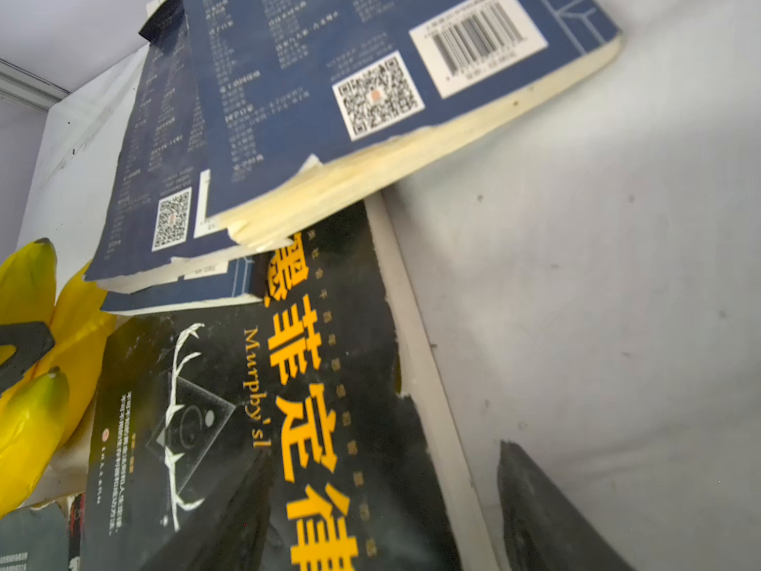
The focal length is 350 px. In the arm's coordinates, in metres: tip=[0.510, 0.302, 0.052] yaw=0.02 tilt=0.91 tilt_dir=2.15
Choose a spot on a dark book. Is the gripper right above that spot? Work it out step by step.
Dark book: pixel (276, 375)
Where the gripper would land: (384, 459)
Error right in the image ≈ -0.048 m
Error up in the image ≈ 0.021 m
Image right, in the arm's axes = (cos(yaw), sin(yaw)) = (cos(0.02), sin(0.02)) = (1.000, 0.020)
Image up, in the arm's axes = (-sin(yaw), cos(yaw)) = (-0.020, 1.000)
Move = error right × image right + error up × image up = -0.048 × (1.000, 0.020) + 0.021 × (-0.020, 1.000) = (-0.048, 0.020) m
Target = tip + move = (0.510, 0.302) + (-0.048, 0.020) = (0.462, 0.322) m
Length of the move = √((-0.048)² + 0.020²) = 0.052 m
Lined up (within 0.02 m)? 0.052 ≥ 0.02, so no
